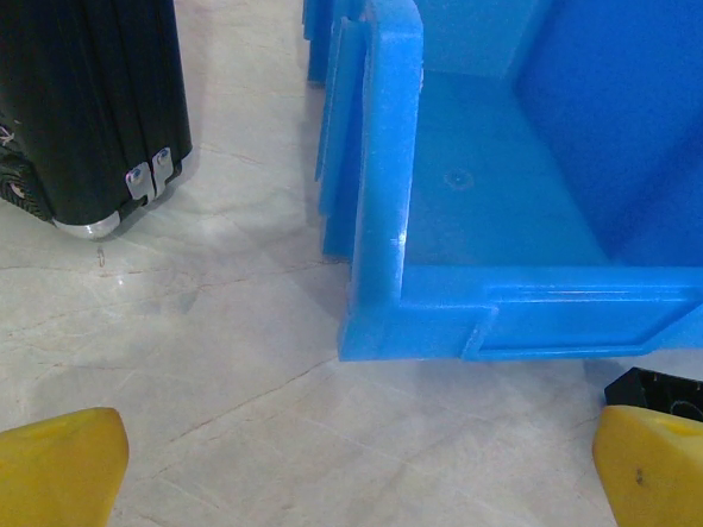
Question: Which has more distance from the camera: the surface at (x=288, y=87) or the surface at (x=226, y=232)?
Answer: The surface at (x=288, y=87).

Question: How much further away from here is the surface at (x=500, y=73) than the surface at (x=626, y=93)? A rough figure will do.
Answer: 10 cm.

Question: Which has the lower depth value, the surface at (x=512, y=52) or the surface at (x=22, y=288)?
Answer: The surface at (x=22, y=288).

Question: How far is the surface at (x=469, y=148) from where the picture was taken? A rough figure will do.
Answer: 27 cm.

